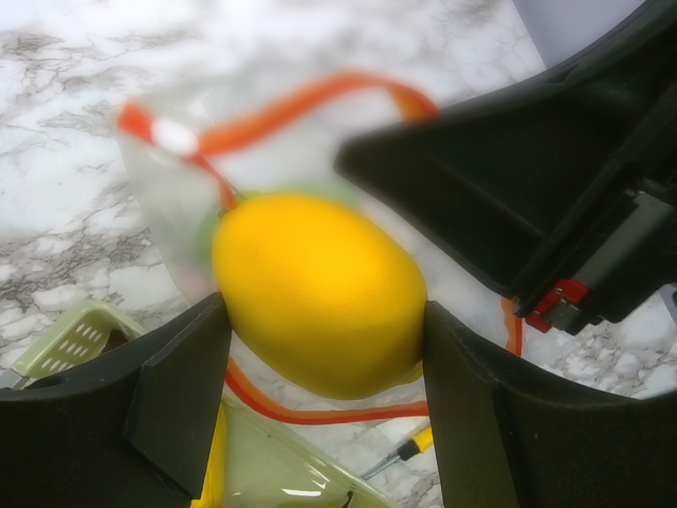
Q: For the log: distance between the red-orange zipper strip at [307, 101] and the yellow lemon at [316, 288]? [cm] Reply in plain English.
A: The distance separating the red-orange zipper strip at [307, 101] and the yellow lemon at [316, 288] is roughly 7.3 cm.
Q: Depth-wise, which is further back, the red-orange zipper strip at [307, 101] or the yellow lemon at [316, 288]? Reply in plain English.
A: Out of the red-orange zipper strip at [307, 101] and the yellow lemon at [316, 288], the one further from the camera is the red-orange zipper strip.
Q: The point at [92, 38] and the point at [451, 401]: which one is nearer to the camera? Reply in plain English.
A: Between the point at [451, 401] and the point at [92, 38], the nearer to the camera turns out to be the point at [451, 401].
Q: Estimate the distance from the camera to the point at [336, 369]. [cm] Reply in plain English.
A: The distance between the lens and the point at [336, 369] is 12.8 cm.
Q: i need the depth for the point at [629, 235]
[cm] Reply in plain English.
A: The point at [629, 235] has a depth from the camera of 10.3 cm.
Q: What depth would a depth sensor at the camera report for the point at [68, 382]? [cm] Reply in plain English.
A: Seen from the camera, the point at [68, 382] lies at a depth of 7.2 cm.
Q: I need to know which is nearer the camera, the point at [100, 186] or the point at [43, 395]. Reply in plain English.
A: Of the point at [43, 395] and the point at [100, 186], the one nearer the lens is the point at [43, 395].
